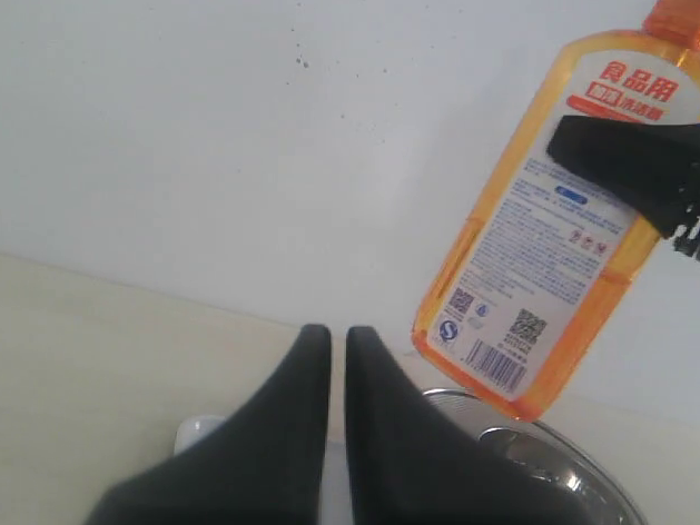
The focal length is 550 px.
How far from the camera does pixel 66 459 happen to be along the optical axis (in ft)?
1.32

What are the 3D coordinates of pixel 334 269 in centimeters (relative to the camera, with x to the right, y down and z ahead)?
(-2.0, 0.9, 70.2)

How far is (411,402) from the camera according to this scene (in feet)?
0.28

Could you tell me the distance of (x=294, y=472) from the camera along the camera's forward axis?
62mm

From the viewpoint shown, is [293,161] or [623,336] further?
[623,336]

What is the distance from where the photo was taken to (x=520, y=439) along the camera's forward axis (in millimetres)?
534

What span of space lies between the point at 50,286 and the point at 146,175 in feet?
0.53

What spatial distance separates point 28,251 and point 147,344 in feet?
0.63

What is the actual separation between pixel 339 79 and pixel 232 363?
33.4 centimetres

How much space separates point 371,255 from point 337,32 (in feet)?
0.88

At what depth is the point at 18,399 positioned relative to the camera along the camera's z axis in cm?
44.0

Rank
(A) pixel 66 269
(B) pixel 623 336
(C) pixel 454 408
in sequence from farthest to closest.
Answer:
(B) pixel 623 336, (A) pixel 66 269, (C) pixel 454 408

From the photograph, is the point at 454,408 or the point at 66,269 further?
the point at 66,269

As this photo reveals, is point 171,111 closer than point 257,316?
Yes

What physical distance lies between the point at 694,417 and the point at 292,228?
77.0cm

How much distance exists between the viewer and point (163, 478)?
0.06m

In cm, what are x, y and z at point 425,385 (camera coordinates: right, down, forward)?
(9.9, 16.0, 72.7)

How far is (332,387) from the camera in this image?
108 mm

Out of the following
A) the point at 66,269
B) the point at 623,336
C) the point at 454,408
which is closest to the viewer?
the point at 454,408

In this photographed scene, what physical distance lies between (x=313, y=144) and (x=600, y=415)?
0.61m

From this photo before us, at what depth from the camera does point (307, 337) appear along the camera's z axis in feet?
0.35

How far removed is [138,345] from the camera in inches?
22.41

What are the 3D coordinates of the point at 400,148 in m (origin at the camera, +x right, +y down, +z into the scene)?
(0.059, -0.135, 0.644)
